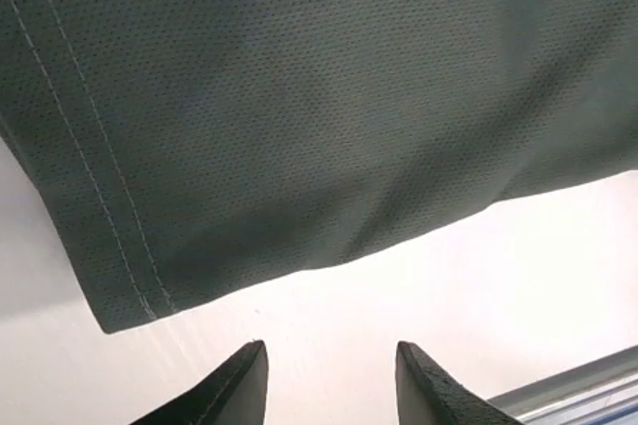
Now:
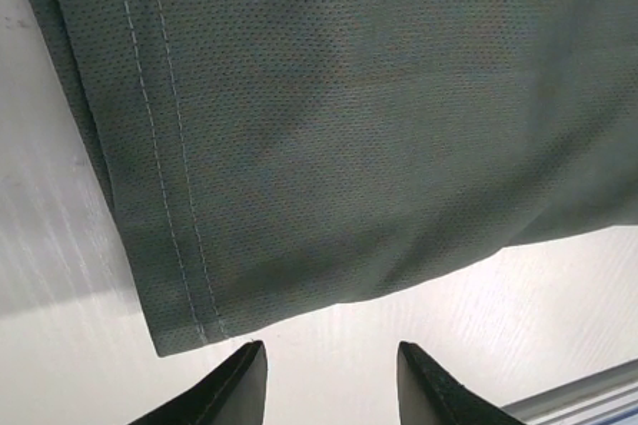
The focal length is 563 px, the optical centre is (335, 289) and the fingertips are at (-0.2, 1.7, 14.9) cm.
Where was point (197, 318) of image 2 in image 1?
[139, 290]
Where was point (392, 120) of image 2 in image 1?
[332, 55]
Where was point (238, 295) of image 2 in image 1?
[183, 264]
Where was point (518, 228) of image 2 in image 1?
[509, 177]
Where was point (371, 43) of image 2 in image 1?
out of view
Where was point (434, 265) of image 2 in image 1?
[409, 223]
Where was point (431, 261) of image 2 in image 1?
[405, 218]
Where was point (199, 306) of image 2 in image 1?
[140, 277]
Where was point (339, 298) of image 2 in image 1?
[302, 264]
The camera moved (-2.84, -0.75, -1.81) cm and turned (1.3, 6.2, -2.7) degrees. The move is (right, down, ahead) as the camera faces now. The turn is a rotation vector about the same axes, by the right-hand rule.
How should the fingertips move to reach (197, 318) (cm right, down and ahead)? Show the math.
Same point in image 1: (139, 290)
Lens distortion: small
Without the rotation = (139, 290) rotated by (-1.3, -6.2, 2.7) degrees = (68, 292)
Shift in x = 68 − 197 = -129 px
Pixels from centre = 68 − 335 = -267 px
Depth = (focal length × move right − pixels from centre × move ahead) ÷ shift = (563 × (-2.84) − (-267) × (-1.81)) ÷ (-129) = (-1598.92 − 483.27) ÷ (-129) = -2082.19 ÷ (-129) = 16.1 cm
Right of the camera = (x − centre x) × depth ÷ focal length = (197 − 335) × 16.1 ÷ 563 = -3.9 cm
Down from the camera = (y − centre y) × depth ÷ focal length = (318 − 289) × 16.1 ÷ 563 = 0.8 cm
Offset = (right, down, depth) − fingertips = (-3.9, 0.8, 16.1) − (-0.2, 1.7, 14.9) = (-3.7, -0.9, 1.2) cm
Would the fingertips close on that exact spot? maybe
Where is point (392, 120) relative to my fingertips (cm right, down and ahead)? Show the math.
Same point in image 1: (332, 55)
Lens distortion: small
Without the rotation = (332, 55) rotated by (-1.3, -6.2, 2.7) degrees = (282, 67)
Shift in x = 282 − 392 = -110 px
Pixels from centre = 282 − 335 = -53 px
Depth = (focal length × move right − pixels from centre × move ahead) ÷ shift = (563 × (-2.84) − (-53) × (-1.81)) ÷ (-110) = (-1598.92 − 95.93) ÷ (-110) = -1694.85 ÷ (-110) = 15.4 cm
Right of the camera = (x − centre x) × depth ÷ focal length = (392 − 335) × 15.4 ÷ 563 = 1.6 cm
Down from the camera = (y − centre y) × depth ÷ focal length = (120 − 289) × 15.4 ÷ 563 = -4.6 cm
Offset = (right, down, depth) − fingertips = (1.6, -4.6, 15.4) − (-0.2, 1.7, 14.9) = (1.8, -6.3, 0.5) cm
Would the fingertips close on that exact spot? no
